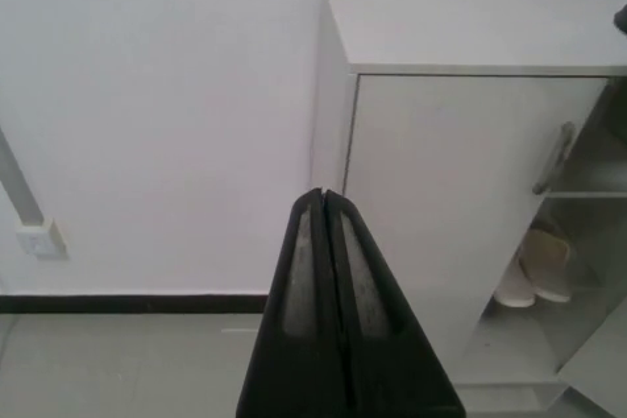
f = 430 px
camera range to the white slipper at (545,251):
89.5 cm
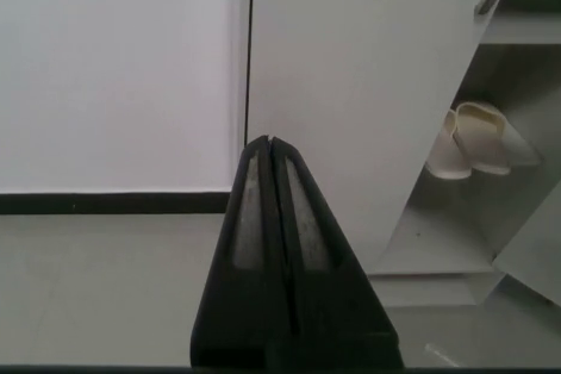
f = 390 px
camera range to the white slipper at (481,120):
75.5 cm
